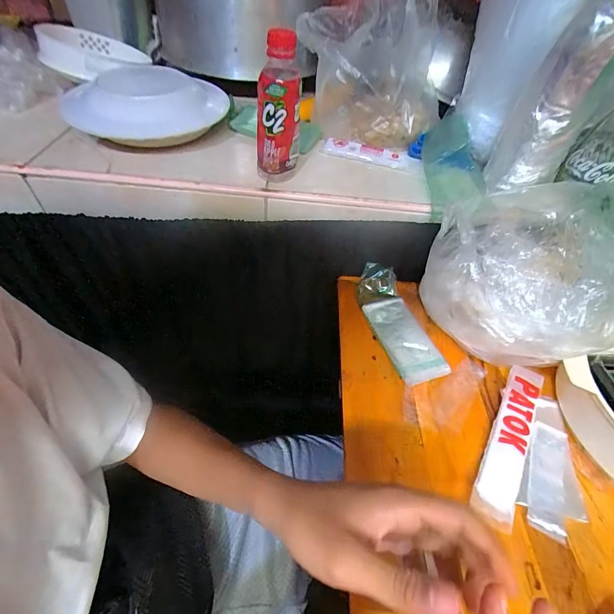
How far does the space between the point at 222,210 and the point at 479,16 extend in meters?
0.421

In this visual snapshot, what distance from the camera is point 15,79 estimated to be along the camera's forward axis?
489 mm

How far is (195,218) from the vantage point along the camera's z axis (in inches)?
17.19

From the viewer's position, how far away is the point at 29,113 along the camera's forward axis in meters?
0.521

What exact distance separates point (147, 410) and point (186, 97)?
421mm

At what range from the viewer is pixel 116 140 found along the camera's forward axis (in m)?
0.453

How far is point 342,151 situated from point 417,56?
15.8cm

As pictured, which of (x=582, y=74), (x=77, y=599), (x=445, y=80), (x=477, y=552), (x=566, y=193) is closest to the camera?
(x=477, y=552)

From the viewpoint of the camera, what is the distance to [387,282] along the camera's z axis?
50.5 centimetres

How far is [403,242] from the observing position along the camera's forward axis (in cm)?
45.6

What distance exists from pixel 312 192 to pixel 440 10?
0.327 meters

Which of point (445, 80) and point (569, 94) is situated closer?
point (569, 94)

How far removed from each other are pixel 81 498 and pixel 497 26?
695mm

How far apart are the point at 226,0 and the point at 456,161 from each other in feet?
1.493

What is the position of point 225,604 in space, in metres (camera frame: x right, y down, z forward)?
(-0.101, 0.368, 0.414)

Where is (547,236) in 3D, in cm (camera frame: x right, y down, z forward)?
(27.1, -7.9, 37.9)

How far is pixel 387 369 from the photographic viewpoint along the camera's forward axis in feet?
1.409

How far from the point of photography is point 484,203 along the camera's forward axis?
404 millimetres

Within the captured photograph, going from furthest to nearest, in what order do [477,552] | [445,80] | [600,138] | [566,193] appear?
[445,80]
[600,138]
[566,193]
[477,552]

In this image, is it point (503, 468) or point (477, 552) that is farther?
point (503, 468)

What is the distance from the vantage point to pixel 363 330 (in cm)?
46.5

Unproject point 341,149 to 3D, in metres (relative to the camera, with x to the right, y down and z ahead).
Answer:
(0.051, -0.235, 0.499)
